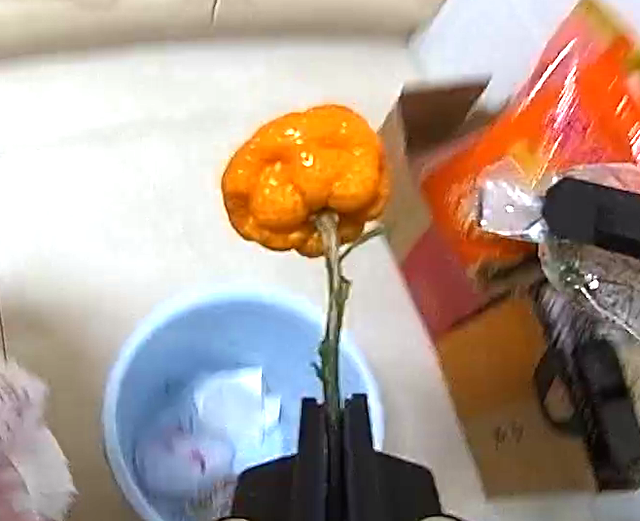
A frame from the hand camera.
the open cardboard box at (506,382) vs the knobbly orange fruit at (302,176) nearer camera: the knobbly orange fruit
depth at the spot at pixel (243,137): 0.927 m
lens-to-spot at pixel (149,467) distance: 0.655 m
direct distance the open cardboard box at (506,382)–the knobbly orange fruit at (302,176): 0.674 m
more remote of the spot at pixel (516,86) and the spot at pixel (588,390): the spot at pixel (516,86)
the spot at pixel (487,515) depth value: 0.812 m
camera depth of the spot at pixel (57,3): 0.747 m
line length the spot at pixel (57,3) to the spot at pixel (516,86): 0.710 m
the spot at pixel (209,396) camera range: 0.703 m
